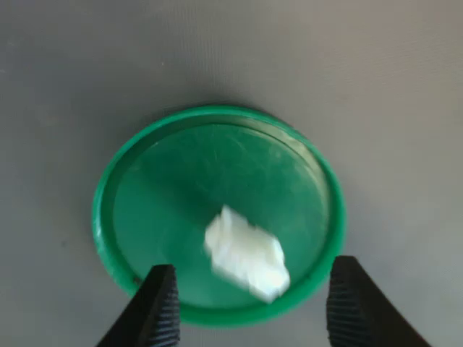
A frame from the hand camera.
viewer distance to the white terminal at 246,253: 15 cm
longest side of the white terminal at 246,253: 4 cm
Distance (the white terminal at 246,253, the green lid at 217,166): 3 cm
